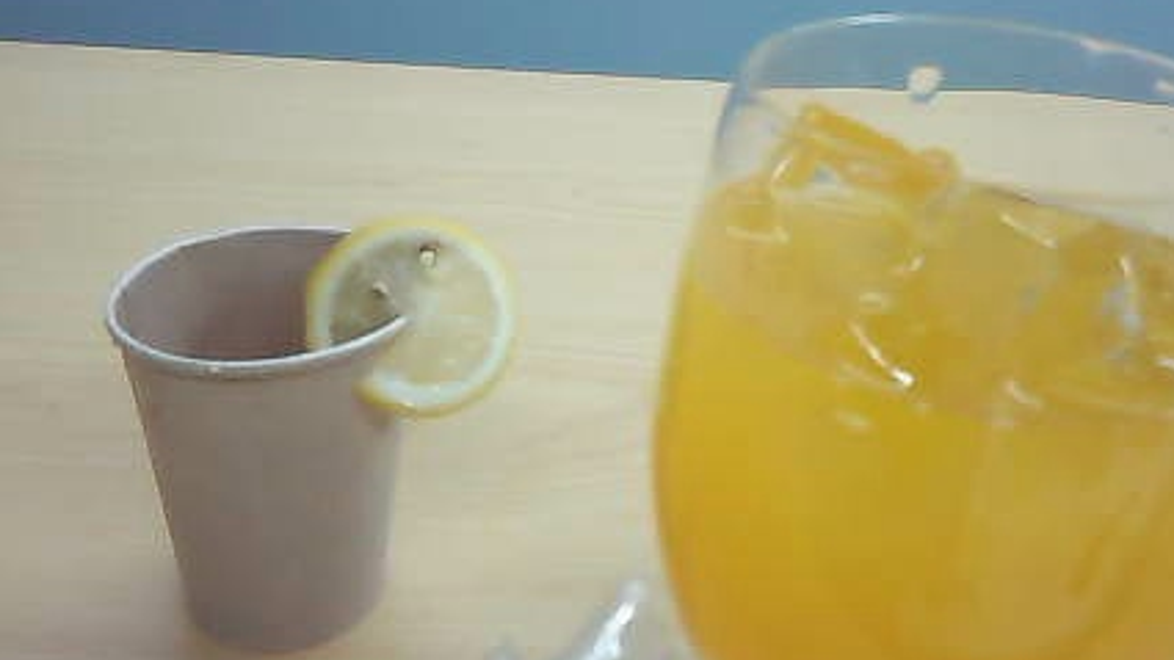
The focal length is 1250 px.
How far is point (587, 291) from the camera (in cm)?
52.3
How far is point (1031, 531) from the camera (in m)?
0.133
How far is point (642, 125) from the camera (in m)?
0.713
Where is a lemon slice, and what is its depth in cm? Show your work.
Location: (424, 269)
Edge pixels: (341, 240), (491, 382)
Span in the image = √((491 - 341)² + (382 - 240)²) = 207 px
Physical span ≈ 5.2 cm
Distance from the camera = focal length × physical span / span in the image = 1250 × 5.2 / 207 = 31.4 cm
